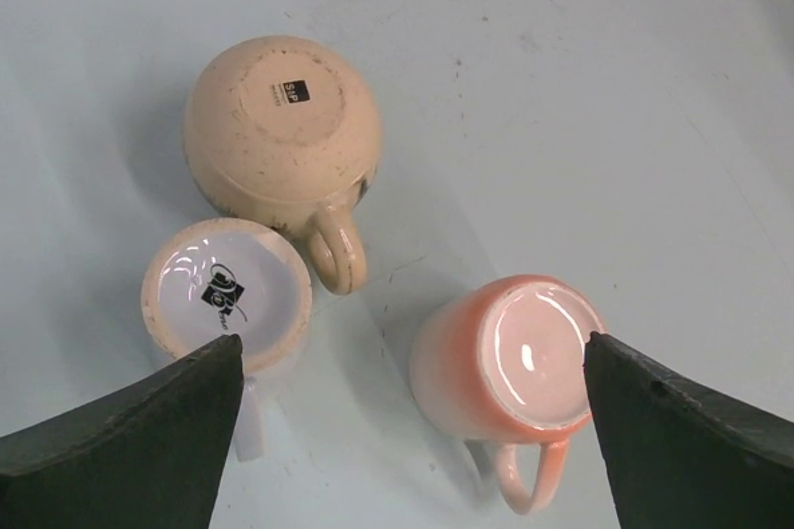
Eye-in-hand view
Question: Should I advise someone starting from the orange mug located at (497, 381) to search to the left in the image for the beige mug located at (280, 114)? Format: JSON
Answer: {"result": "yes"}

Question: Scanning the photo from the right edge inward, does the beige mug located at (280, 114) show up earlier than the orange mug located at (497, 381)? Format: JSON
Answer: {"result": "no"}

